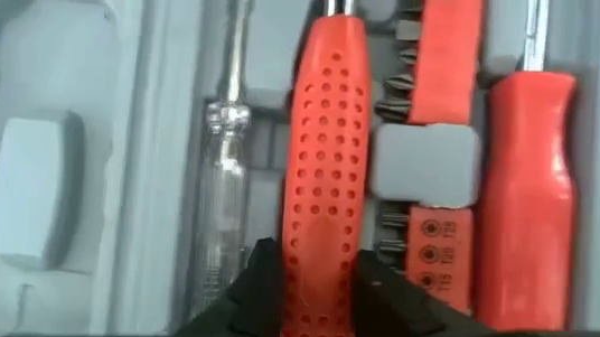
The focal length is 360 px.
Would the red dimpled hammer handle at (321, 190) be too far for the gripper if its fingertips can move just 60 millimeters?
no
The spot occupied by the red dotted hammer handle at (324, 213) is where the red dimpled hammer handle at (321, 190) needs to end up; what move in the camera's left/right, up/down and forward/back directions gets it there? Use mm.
0 millimeters right; 6 millimeters down; 2 millimeters back
